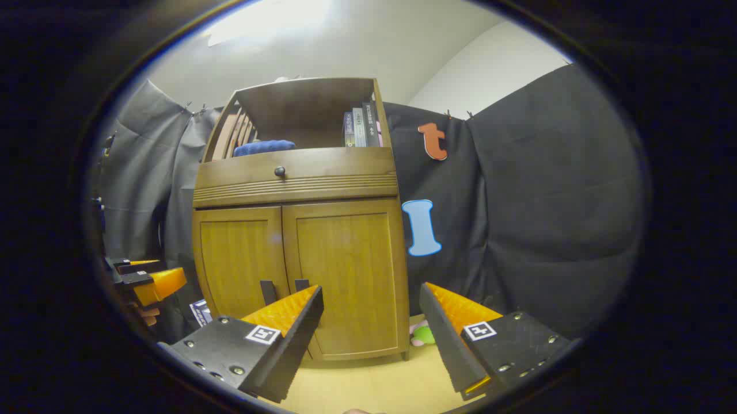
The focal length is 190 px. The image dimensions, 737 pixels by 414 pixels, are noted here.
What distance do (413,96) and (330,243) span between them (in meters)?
2.576

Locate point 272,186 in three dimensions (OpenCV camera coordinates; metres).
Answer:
(-0.226, -0.066, 0.387)

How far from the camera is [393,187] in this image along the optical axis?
44.1cm

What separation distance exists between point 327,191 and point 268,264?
0.778 feet

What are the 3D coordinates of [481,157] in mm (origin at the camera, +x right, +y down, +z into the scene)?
(725, -396, 986)

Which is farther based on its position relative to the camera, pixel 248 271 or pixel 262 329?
pixel 248 271

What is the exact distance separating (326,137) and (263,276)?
0.758 meters

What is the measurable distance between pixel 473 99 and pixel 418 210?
4.073ft

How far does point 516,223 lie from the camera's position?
0.749 m

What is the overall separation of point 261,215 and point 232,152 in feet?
1.349

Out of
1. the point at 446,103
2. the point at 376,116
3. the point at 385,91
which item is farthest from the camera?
the point at 385,91

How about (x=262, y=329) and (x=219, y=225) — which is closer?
(x=262, y=329)

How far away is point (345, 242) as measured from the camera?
1.322 feet

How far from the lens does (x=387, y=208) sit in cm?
43.1

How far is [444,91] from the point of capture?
142.2 cm

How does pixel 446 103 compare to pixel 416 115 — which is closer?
pixel 416 115

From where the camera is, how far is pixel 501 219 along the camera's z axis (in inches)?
33.17

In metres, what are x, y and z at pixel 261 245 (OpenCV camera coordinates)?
(-0.248, 0.090, 0.365)

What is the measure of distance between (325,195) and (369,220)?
121 millimetres

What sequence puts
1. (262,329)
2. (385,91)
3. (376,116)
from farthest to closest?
(385,91)
(376,116)
(262,329)

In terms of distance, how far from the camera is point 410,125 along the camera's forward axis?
38.30 inches

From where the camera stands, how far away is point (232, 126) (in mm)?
499

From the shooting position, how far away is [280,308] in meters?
0.102
